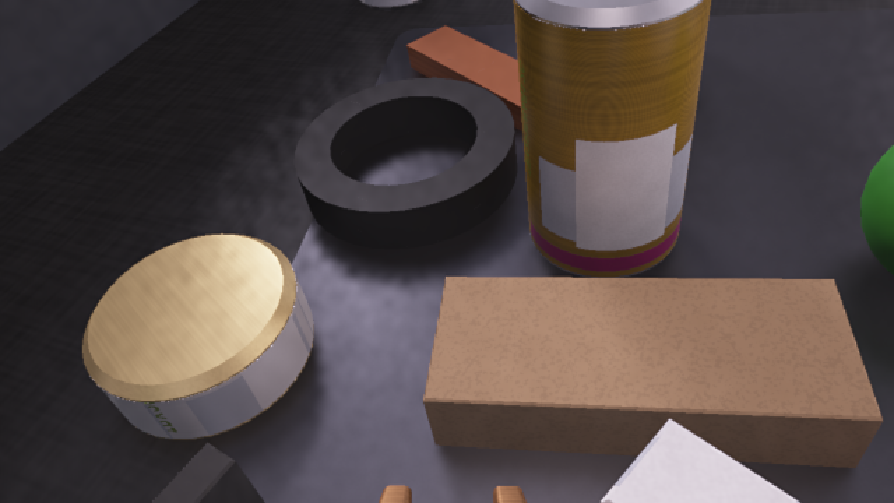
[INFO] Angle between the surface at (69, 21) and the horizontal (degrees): 90°
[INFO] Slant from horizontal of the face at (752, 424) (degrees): 90°
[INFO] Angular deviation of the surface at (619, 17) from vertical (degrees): 45°
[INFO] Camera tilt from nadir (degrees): 46°
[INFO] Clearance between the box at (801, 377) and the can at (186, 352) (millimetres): 58mm
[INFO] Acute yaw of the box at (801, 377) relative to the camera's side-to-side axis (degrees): 8°
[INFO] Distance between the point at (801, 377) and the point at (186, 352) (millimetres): 209mm
